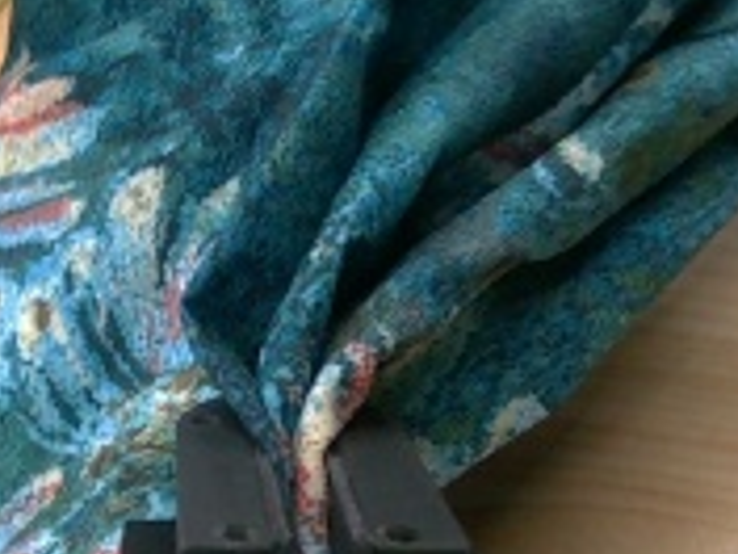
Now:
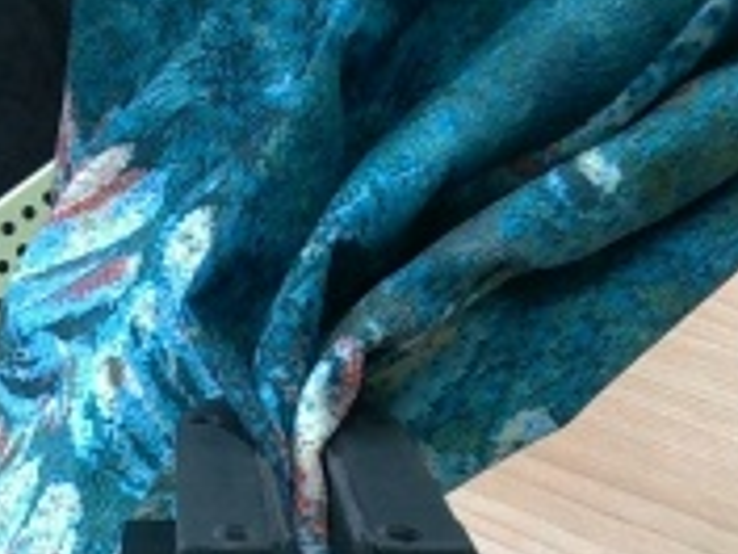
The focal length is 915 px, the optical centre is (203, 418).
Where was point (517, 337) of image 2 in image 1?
moved
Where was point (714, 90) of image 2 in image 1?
moved
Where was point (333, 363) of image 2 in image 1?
moved
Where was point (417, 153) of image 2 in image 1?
moved
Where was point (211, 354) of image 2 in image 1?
moved
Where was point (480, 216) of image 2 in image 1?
moved
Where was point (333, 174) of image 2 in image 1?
moved
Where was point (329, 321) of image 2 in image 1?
moved
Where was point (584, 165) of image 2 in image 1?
moved
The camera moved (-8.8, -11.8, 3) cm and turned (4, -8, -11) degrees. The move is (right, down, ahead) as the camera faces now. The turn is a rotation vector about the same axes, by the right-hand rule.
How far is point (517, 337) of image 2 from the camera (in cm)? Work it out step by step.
In image 1: it moved, so can't triangulate
Depth by eye ≈ 10.2 cm
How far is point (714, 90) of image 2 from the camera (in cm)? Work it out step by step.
In image 1: it moved, so can't triangulate
Depth by eye ≈ 8.6 cm
